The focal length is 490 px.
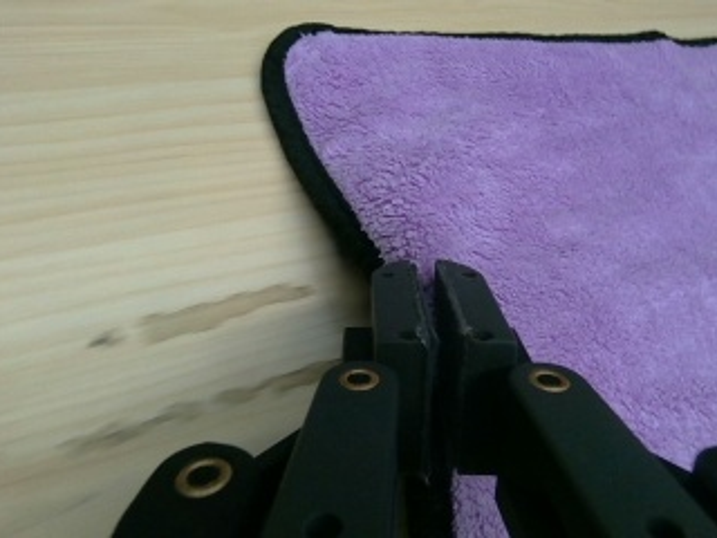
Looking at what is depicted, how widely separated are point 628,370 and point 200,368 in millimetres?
125

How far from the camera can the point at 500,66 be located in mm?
202

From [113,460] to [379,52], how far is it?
164mm

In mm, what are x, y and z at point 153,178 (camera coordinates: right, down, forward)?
(-64, -28, 154)

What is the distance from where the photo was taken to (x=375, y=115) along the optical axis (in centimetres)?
17.6

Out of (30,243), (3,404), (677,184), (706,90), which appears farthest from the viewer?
(706,90)

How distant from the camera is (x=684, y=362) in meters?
0.156

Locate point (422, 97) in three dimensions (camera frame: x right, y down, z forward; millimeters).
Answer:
(24, -65, 184)

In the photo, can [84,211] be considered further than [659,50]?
No

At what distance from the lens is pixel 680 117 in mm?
217

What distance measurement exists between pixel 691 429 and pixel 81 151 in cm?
20.2

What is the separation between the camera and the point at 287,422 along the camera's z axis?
0.125 m

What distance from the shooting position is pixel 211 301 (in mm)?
137

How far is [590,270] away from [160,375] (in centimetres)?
13.9

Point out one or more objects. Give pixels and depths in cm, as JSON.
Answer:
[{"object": "cloth", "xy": [624, 202], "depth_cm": 18.4}]

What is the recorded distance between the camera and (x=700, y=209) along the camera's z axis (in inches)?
7.55

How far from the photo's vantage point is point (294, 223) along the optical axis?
15.6 cm

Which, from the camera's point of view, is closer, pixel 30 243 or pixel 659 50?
pixel 30 243
